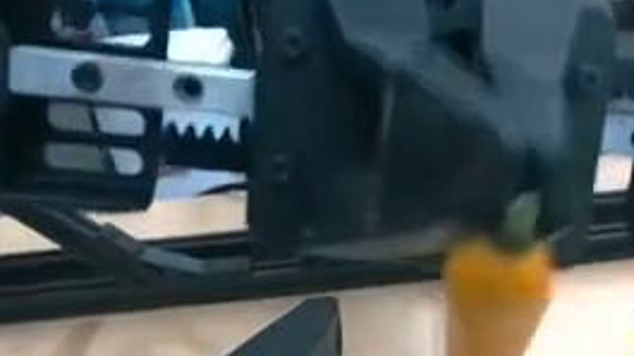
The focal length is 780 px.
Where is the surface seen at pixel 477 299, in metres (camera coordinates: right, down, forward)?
(0.022, 0.017, 0.105)

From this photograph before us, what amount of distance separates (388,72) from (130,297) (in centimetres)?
49.0

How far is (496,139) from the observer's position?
96mm

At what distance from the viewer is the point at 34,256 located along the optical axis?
0.629 meters

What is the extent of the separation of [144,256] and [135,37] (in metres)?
0.410

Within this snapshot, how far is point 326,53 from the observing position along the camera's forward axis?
5.91 inches

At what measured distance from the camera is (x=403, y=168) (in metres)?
0.120

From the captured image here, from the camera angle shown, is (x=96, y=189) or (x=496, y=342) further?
(x=96, y=189)

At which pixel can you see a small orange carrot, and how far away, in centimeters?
[491,318], 10.6 centimeters

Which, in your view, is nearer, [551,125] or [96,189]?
[551,125]

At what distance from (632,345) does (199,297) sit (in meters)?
0.303

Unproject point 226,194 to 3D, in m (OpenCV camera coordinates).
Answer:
(-0.079, 0.016, 0.721)

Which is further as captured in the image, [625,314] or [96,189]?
[625,314]

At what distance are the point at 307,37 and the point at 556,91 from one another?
0.056m

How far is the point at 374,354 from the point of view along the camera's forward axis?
490 mm

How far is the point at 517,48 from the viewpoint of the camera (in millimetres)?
140

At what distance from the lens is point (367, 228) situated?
0.132m

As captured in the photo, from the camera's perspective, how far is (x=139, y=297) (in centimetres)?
58.2
